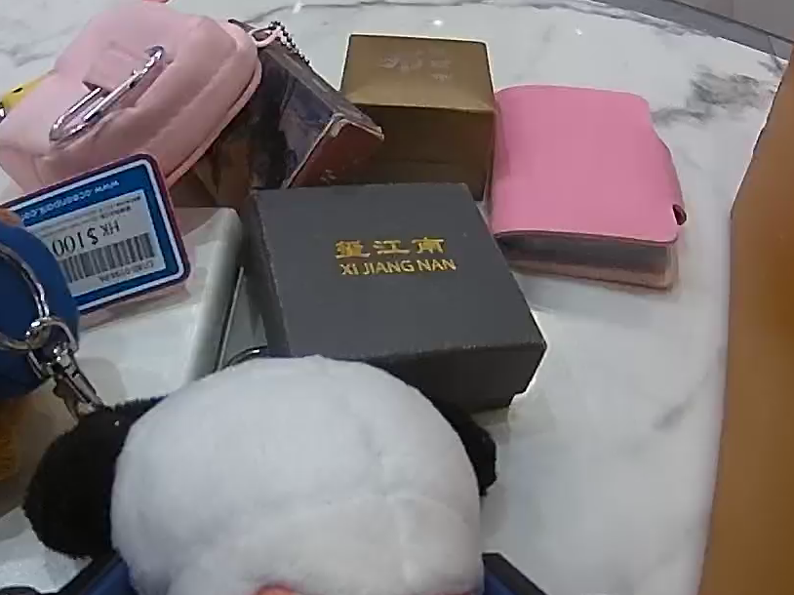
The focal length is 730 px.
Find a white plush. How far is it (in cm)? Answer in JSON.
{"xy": [319, 479], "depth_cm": 10.1}
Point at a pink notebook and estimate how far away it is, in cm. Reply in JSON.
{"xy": [584, 183], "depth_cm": 25.1}
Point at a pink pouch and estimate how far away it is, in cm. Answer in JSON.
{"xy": [151, 78], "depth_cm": 18.9}
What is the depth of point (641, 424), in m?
0.216
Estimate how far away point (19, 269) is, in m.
0.144
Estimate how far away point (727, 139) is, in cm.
30.8
